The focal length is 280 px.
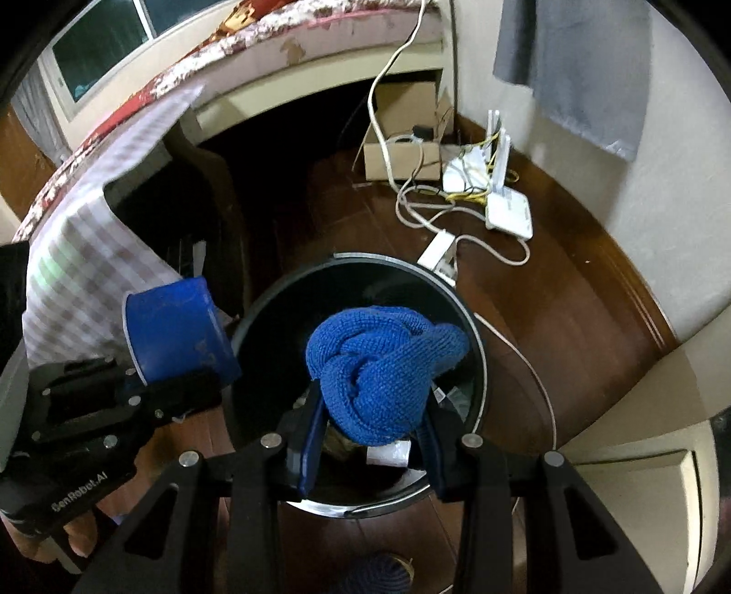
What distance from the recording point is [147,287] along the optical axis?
0.20m

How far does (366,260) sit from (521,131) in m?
0.65

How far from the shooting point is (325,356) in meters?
0.11

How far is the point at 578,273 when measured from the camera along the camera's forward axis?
484mm

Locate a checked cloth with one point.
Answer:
(92, 256)

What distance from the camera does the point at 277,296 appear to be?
27.7 centimetres

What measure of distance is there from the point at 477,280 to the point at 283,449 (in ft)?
1.69

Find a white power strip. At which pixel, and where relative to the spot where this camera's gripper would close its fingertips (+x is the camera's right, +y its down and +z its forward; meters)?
(439, 251), offset (0.125, -0.148, 0.350)

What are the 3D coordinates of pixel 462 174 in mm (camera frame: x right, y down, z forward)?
(241, -359, 628)

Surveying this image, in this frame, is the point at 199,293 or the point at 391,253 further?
the point at 391,253

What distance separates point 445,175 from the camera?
2.114 ft

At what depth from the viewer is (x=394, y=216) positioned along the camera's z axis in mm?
639

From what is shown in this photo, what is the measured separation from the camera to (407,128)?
750mm

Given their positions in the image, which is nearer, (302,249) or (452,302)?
(452,302)

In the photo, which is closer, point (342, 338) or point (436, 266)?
point (342, 338)

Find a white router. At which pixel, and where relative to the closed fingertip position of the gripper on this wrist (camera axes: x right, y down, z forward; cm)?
(510,215), offset (31.1, -25.6, 40.6)

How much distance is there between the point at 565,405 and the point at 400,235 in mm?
483

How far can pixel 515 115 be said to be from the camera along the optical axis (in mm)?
526

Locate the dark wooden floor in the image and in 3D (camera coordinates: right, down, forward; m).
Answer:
(571, 320), at (0.396, 0.011, 0.443)

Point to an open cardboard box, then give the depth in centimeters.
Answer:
[402,156], 62.1 centimeters

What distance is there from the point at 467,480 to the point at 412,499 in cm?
13.0

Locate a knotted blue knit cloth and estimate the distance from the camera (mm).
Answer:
(379, 366), 92 mm

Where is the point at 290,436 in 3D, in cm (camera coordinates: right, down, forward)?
(-2.4, 3.8, 7.9)
